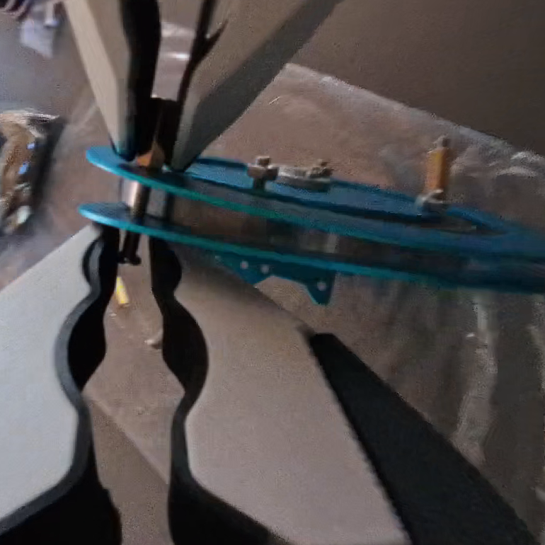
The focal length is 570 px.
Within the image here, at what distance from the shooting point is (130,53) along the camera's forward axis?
9.9 centimetres

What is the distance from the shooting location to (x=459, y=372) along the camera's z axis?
19.5 centimetres

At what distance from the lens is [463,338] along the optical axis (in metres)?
0.20

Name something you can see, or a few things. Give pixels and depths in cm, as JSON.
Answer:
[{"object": "brass standoff", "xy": [438, 170], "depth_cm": 18.7}]

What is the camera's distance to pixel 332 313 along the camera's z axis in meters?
0.22

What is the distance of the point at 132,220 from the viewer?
10.9cm

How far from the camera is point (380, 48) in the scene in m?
0.22

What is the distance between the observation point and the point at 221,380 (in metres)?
0.09
